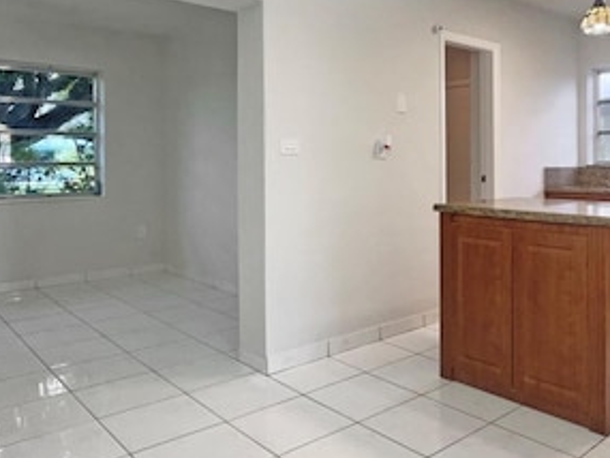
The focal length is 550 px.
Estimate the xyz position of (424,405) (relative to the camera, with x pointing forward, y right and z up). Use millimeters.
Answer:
(2824, 624, -857)

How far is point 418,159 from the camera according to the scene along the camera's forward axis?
399 centimetres

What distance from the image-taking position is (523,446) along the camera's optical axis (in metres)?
2.37

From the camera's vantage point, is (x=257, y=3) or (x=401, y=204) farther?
(x=401, y=204)

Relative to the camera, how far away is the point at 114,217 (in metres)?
6.29

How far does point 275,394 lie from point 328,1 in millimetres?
2335

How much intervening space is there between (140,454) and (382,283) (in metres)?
1.88

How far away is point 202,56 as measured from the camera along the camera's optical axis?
5.61 meters

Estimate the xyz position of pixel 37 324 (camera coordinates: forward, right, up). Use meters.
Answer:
(4.64, -1.95, -0.66)

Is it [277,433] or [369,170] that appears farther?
[369,170]

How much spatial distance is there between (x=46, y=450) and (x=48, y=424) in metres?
0.27

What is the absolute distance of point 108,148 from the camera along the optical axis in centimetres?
616

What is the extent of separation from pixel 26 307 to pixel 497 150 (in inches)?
166

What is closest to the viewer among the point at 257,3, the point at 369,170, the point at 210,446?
the point at 210,446

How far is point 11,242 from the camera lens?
5.76 meters

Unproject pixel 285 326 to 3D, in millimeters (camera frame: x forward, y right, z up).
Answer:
(3454, -77, -552)

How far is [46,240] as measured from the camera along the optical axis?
19.4 ft

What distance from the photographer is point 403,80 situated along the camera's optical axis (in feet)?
12.5

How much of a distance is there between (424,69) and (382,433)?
2.54 metres

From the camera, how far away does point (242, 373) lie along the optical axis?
3417 millimetres

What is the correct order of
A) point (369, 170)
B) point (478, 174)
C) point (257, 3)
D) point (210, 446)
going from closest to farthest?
1. point (210, 446)
2. point (257, 3)
3. point (369, 170)
4. point (478, 174)

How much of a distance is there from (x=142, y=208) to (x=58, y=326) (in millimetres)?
2120

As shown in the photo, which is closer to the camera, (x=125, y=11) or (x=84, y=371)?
(x=84, y=371)
